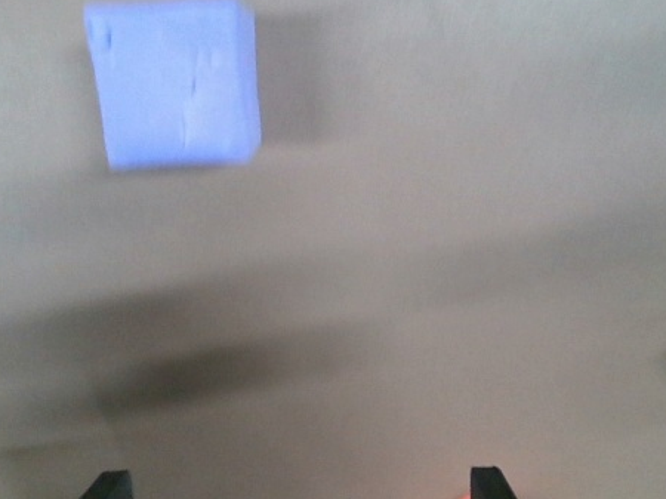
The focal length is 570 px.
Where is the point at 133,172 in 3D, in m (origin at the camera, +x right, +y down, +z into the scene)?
(-0.102, -0.039, 0.296)

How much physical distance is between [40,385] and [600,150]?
33.6 cm

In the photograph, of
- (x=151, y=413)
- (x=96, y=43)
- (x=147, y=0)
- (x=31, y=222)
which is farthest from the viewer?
(x=151, y=413)

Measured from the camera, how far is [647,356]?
0.331 meters

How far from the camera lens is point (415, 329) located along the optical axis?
1.062 feet

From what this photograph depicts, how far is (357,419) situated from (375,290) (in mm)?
82

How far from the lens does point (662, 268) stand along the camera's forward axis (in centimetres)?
31.7

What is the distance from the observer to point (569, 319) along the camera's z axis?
0.324 metres

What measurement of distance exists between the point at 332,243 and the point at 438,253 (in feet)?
0.191

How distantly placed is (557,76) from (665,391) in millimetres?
201

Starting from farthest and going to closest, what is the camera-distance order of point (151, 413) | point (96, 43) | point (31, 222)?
1. point (151, 413)
2. point (31, 222)
3. point (96, 43)

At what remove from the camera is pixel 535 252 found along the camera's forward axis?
31.3 centimetres

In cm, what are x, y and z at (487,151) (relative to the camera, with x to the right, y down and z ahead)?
(8.0, -5.1, 29.7)

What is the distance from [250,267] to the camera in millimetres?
311

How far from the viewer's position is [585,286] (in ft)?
1.045

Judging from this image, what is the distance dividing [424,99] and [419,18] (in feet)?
0.126

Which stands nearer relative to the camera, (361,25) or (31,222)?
(361,25)

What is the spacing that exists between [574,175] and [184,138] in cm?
20.0

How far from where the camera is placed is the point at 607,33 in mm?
282

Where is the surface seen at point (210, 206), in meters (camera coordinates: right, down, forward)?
(-0.064, -0.022, 0.302)

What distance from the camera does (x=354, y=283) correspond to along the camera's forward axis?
0.315m

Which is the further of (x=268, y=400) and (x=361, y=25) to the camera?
(x=268, y=400)

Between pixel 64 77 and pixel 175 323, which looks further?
pixel 175 323
